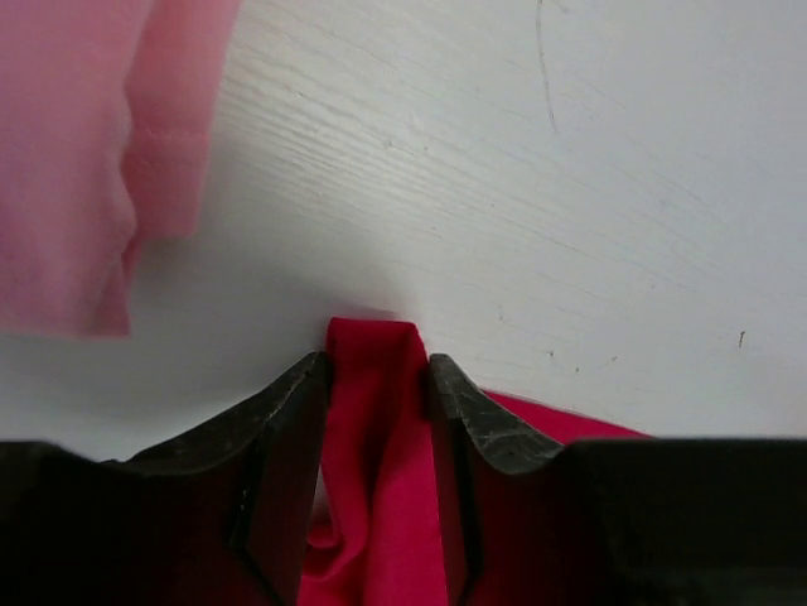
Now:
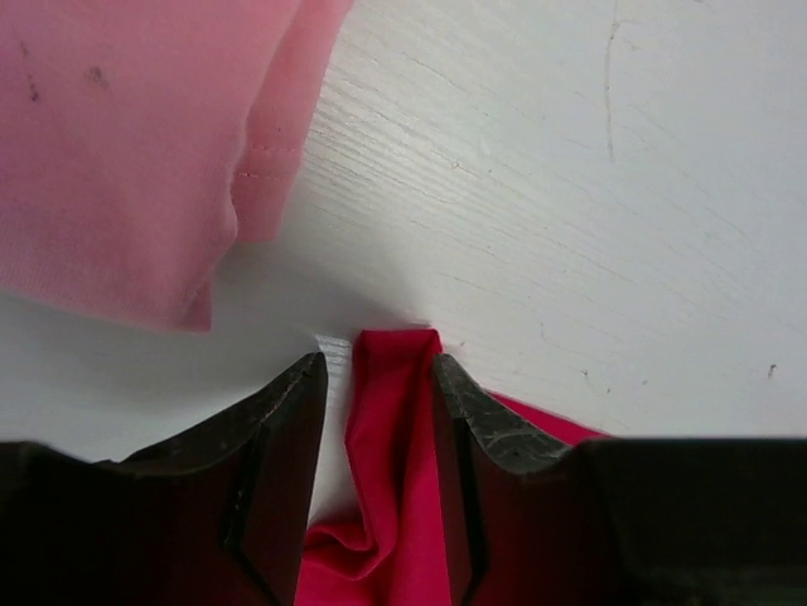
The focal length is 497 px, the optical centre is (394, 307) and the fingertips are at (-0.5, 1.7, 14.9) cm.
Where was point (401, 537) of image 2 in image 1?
[372, 534]
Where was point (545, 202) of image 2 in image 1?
[488, 178]
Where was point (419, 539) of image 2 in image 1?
[392, 537]
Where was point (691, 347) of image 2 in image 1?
[658, 320]
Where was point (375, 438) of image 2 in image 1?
[344, 432]
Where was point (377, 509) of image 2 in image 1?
[345, 504]
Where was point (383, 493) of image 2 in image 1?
[353, 488]
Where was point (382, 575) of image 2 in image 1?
[355, 575]
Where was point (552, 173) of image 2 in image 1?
[493, 147]
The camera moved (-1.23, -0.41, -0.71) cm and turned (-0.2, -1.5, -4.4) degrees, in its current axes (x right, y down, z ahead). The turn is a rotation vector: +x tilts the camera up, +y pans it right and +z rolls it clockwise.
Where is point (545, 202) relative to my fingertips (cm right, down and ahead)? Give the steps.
In image 1: (488, 178)
Lens distortion: small
Without the rotation = (488, 178) rotated by (0.2, 1.5, 4.4) degrees = (511, 184)
Shift in x = 511 - 545 = -34 px
Pixels from centre = 511 - 394 = 117 px
Depth = (focal length * move right - pixels from centre * move ahead) / shift = (497 * (-1.23) - 117 * (-0.71)) / (-34) = (-611.31 - (-83.07)) / (-34) = -528.24 / (-34) = 15.5 cm
Right of the camera = (x - centre x) * depth / focal length = (545 - 394) * 15.5 / 497 = 4.7 cm
Down from the camera = (y - centre y) * depth / focal length = (202 - 307) * 15.5 / 497 = -3.3 cm
Offset = (right, down, depth) - fingertips = (4.7, -3.3, 15.5) - (-0.5, 1.7, 14.9) = (5.2, -5.0, 0.6) cm
Would closing now pinch that exact spot? no
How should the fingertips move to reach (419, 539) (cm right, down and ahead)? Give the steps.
In image 1: (392, 537)
Lens distortion: small
Without the rotation = (392, 537) rotated by (0.2, 1.5, 4.4) degrees = (387, 535)
Shift in x = 387 - 419 = -32 px
Pixels from centre = 387 - 394 = -7 px
Depth = (focal length * move right - pixels from centre * move ahead) / shift = (497 * (-1.23) - (-7) * (-0.71)) / (-32) = (-611.31 - 4.97) / (-32) = -616.28 / (-32) = 19.3 cm
Right of the camera = (x - centre x) * depth / focal length = (419 - 394) * 19.3 / 497 = 1.0 cm
Down from the camera = (y - centre y) * depth / focal length = (539 - 307) * 19.3 / 497 = 9.0 cm
Offset = (right, down, depth) - fingertips = (1.0, 9.0, 19.3) - (-0.5, 1.7, 14.9) = (1.5, 7.3, 4.4) cm
Would closing now pinch that exact spot? no
